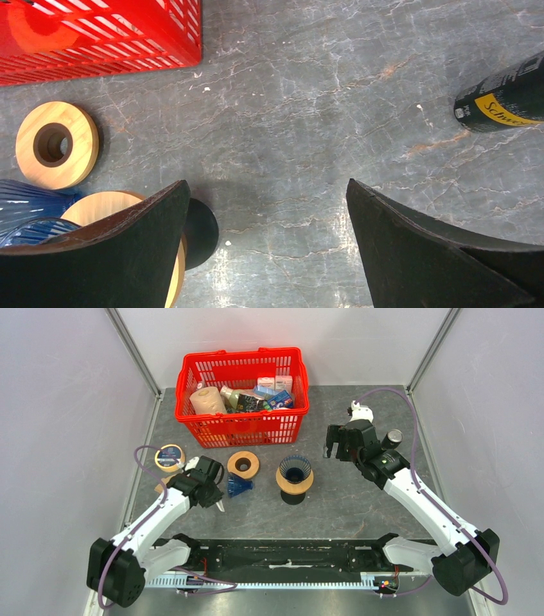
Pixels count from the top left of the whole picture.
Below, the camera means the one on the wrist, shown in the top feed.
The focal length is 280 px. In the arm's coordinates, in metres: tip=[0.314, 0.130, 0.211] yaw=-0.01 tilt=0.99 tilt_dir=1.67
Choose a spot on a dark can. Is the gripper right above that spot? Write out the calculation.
Dark can: at (506, 96)
Where the gripper would land: (295, 183)
Offset right in the image ≈ 0.188 m
Offset up in the image ≈ 0.073 m
Image right, in the arm's axes = (cos(yaw), sin(yaw)) = (cos(-0.01), sin(-0.01)) = (1.000, -0.010)
Image up, in the arm's axes = (-sin(yaw), cos(yaw)) = (0.010, 1.000)
Move = offset right × image right + offset up × image up = 0.188 × (1.000, -0.010) + 0.073 × (0.010, 1.000) = (0.189, 0.071) m
Target = tip + move = (0.314, 0.130) + (0.189, 0.071) = (0.503, 0.201) m
Length of the move = √(0.189² + 0.071²) = 0.202 m
Lined up (within 0.02 m)? 0.202 ≥ 0.02, so no
